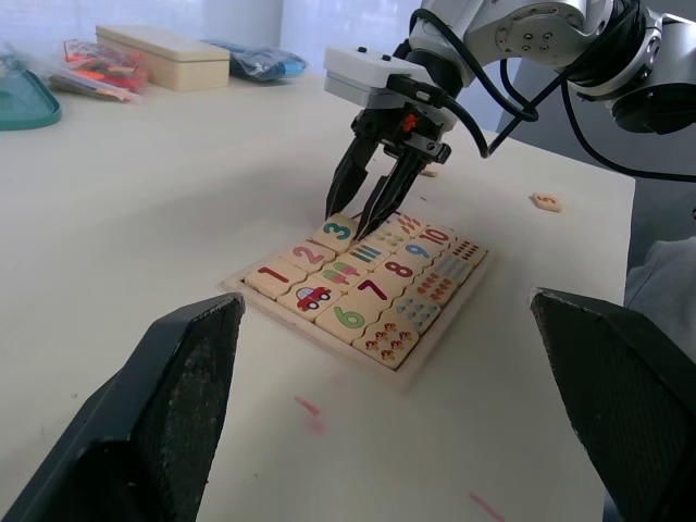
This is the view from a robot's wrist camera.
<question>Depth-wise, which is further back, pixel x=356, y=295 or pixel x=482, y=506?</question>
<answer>pixel x=356, y=295</answer>
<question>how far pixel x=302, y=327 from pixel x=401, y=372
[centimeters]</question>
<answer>6.2 cm</answer>
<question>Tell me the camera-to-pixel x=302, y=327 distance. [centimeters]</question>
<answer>25.0 cm</answer>
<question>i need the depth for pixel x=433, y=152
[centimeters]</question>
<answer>31.1 cm</answer>
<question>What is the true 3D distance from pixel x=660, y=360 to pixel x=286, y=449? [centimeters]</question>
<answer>15.6 cm</answer>
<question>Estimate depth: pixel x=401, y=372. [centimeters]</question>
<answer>23.6 cm</answer>
